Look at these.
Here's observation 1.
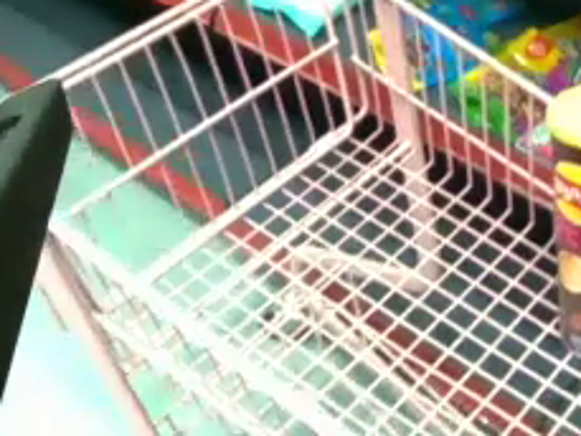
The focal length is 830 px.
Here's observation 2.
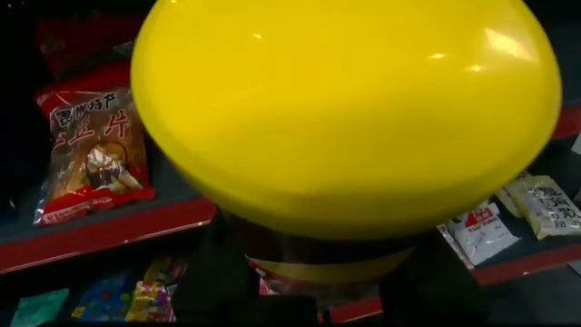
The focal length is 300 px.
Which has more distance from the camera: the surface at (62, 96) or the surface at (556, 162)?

The surface at (556, 162).

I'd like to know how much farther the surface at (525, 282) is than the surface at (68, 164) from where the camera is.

Estimated 57.1 centimeters.

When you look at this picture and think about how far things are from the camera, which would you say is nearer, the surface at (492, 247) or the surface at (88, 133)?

The surface at (88, 133), it seems.

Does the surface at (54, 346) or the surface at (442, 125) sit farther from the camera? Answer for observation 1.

the surface at (54, 346)

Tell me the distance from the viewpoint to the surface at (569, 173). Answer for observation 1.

Looks like 50.6 centimeters.

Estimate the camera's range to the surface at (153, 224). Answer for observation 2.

About 41.9 centimeters.

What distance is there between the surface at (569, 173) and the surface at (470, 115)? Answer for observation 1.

Around 43.7 centimeters, point to point.

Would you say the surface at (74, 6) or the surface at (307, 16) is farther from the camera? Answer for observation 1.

The surface at (74, 6) is the farther one.

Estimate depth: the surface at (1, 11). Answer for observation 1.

It's 184.0 centimeters away.

